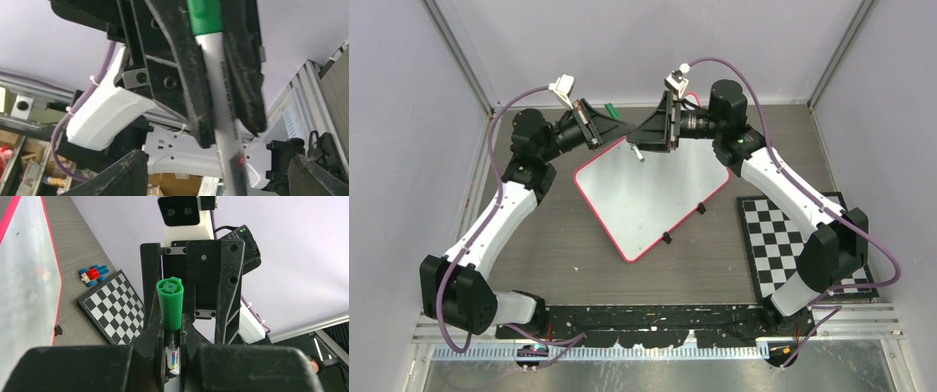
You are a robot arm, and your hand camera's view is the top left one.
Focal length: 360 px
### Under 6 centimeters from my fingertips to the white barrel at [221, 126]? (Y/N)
Y

